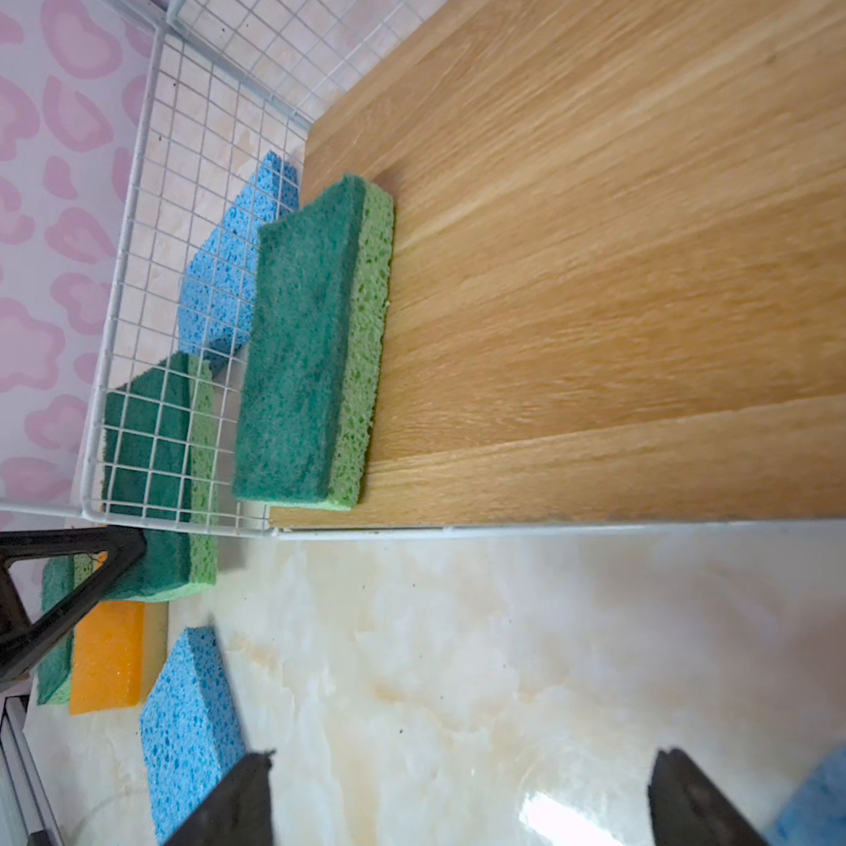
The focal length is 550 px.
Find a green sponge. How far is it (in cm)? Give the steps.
Pixel: (324, 269)
Edge pixels: (295, 506), (334, 185)
Span in pixels = √((334 - 295)² + (506 - 185)²) = 323 px
True span ≈ 11.5 cm
Distance from the camera = focal length · true span / span in pixels = 550 · 11.5 / 323 = 19.6 cm
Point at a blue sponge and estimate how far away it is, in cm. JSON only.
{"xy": [194, 745], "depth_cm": 26.2}
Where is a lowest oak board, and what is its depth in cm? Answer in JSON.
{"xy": [821, 249], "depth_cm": 11.1}
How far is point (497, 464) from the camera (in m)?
0.161
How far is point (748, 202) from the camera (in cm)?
12.2
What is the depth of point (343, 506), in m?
0.196
